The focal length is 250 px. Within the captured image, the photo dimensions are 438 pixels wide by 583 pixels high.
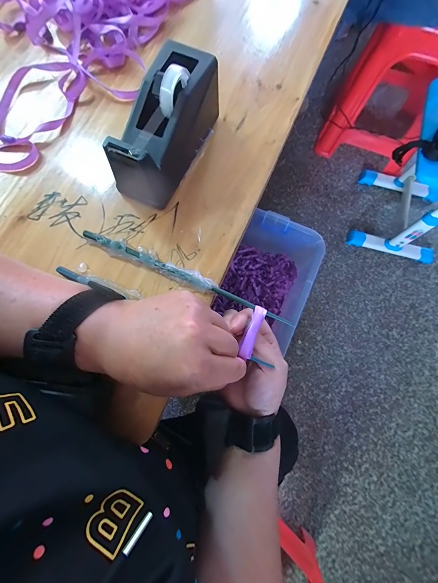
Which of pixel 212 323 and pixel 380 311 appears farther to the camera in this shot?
pixel 380 311

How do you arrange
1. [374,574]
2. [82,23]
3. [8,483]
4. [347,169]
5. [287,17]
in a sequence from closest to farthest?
[8,483]
[82,23]
[287,17]
[374,574]
[347,169]

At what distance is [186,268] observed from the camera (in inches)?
10.55

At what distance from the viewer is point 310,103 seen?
1162 mm

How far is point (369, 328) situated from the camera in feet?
3.131

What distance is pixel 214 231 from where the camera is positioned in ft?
0.919

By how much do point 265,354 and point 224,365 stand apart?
7.8 centimetres

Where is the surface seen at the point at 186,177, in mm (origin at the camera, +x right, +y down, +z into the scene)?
(-38, -133, 292)

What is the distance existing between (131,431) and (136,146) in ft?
0.846

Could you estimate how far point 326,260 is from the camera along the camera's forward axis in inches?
40.42

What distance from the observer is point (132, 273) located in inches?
10.50

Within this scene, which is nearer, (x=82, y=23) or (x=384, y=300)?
(x=82, y=23)

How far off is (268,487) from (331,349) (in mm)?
788

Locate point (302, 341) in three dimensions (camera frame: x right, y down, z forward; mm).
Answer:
(317, 188, 945)

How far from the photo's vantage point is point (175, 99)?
0.791ft

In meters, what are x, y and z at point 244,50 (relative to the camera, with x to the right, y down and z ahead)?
(0.035, -0.333, 0.346)

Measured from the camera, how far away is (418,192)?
1.075 m

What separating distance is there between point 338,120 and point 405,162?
333mm

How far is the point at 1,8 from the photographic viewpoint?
0.354 meters

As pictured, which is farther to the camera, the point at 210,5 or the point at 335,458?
the point at 335,458

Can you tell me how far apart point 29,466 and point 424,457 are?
1.158 m

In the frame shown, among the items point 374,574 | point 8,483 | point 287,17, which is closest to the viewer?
point 8,483

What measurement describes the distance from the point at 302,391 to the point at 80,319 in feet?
2.889
